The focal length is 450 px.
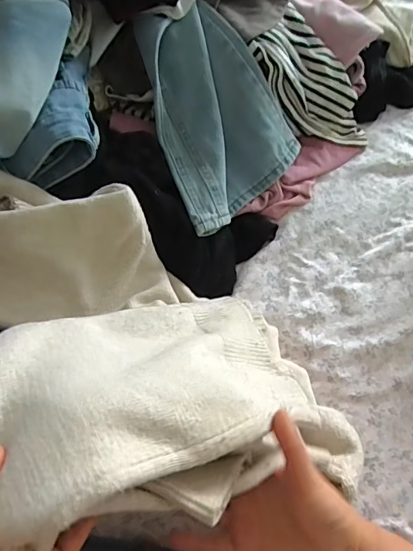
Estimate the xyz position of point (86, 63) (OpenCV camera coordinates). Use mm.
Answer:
(-151, -268, 575)

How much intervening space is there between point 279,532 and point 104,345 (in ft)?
0.643

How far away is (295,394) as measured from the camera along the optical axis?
1.231ft

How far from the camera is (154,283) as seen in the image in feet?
1.746

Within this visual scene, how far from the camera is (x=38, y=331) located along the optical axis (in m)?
0.372

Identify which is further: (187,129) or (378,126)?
(378,126)

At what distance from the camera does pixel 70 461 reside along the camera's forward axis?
0.255 meters

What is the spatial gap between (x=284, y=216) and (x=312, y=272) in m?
0.087

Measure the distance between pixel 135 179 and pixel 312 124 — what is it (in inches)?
10.56

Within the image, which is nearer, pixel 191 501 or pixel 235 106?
pixel 191 501

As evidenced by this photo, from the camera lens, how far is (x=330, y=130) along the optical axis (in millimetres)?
644

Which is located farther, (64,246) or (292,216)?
(292,216)

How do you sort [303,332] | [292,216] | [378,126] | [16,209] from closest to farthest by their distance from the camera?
1. [16,209]
2. [303,332]
3. [292,216]
4. [378,126]

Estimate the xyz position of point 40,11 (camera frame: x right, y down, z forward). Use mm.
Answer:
(-165, -262, 454)

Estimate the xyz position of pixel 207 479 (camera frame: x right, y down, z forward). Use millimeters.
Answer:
(1, 141, 308)

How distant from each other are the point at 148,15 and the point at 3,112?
0.242 meters

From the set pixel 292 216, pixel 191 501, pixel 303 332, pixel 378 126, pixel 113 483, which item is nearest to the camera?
pixel 113 483

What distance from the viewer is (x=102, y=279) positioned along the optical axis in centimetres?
51.1

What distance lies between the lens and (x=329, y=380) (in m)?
0.511

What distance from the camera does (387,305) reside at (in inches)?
21.83

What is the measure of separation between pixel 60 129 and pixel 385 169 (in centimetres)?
44.0

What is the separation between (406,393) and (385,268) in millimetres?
159

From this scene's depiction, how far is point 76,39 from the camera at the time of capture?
1.792 feet
